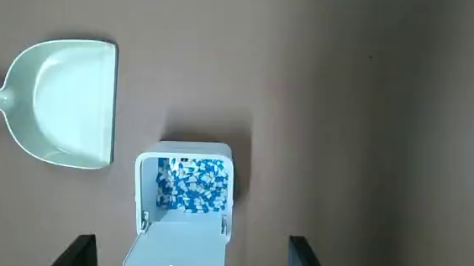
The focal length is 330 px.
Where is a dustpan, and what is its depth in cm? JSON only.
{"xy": [55, 96], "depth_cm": 60.9}
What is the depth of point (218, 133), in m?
0.60
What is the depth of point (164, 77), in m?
0.59
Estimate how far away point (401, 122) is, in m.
0.58
